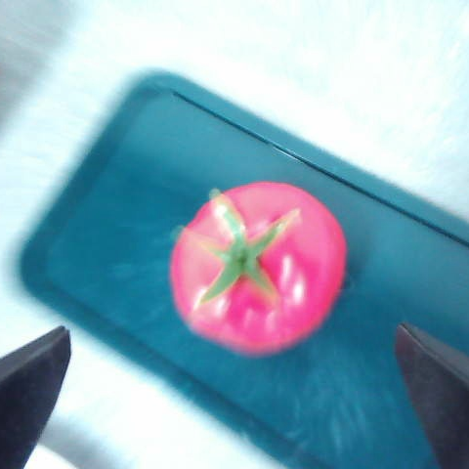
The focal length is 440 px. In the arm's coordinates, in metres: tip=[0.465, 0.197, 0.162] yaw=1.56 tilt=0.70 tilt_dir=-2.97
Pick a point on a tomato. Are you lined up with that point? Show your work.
Tomato: at (258, 259)
Going straight down, the gripper lands at: (256, 352)
Offset right in the picture: about 0.003 m
Offset up in the picture: about 0.036 m
Picture right, in the arm's axes = (cos(yaw), sin(yaw)) = (cos(1.56), sin(1.56)) = (0.011, 1.000)
Picture up, in the arm's axes = (-sin(yaw), cos(yaw)) = (-1.000, 0.011)
Move = offset right * picture right + offset up * picture up = 0.003 * (0.011, 1.000) + 0.036 * (-1.000, 0.011) = (-0.036, 0.003) m
Target = tip + move = (0.465, 0.197) + (-0.036, 0.003) = (0.429, 0.200) m
Length of the move = sqrt((-0.036)^2 + 0.003^2) = 0.036 m
Lined up (within 0.02 m)? 0.036 >= 0.02, so no
